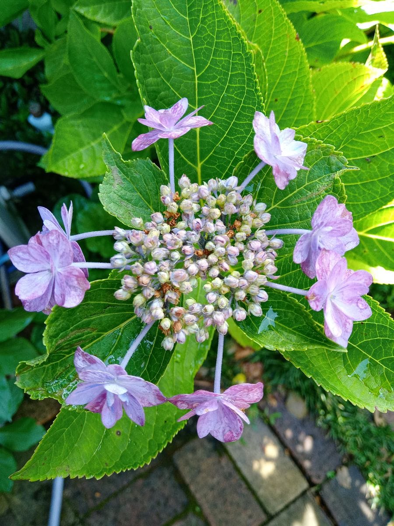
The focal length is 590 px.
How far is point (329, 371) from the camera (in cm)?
26.1
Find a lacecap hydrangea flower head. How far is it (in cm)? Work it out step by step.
Pixel: (188, 258)
Opposite edges: (75, 353), (338, 203)
Apparent size = sqrt((338 - 75)^2 + (353 - 203)^2) = 303 px
Real size: about 12.3 cm
Distance from the camera = focal length * real size / apparent size = 590 * 12.3 / 303 = 24.0 cm
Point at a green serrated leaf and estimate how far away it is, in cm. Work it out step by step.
Pixel: (124, 431)
Opposite edges: (15, 479), (209, 345)
Apparent size = sqrt((209 - 15)^2 + (479 - 345)^2) = 236 px
Real size: about 11.6 cm
Distance from the camera = focal length * real size / apparent size = 590 * 11.6 / 236 = 29.0 cm
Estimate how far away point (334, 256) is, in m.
0.224
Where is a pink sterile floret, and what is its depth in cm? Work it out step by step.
Pixel: (112, 390)
Opposite edges: (78, 375), (157, 405)
Apparent size = sqrt((157 - 78)^2 + (405 - 375)^2) = 85 px
Real size: about 3.2 cm
Distance from the camera = focal length * real size / apparent size = 590 * 3.2 / 85 = 22.2 cm
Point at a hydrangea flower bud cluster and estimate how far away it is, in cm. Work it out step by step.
Pixel: (196, 252)
Opposite edges: (136, 314), (263, 203)
Apparent size = sqrt((263 - 136)^2 + (314 - 203)^2) = 169 px
Real size: about 7.0 cm
Distance from the camera = focal length * real size / apparent size = 590 * 7.0 / 169 = 24.4 cm
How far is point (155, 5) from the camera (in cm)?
25.7
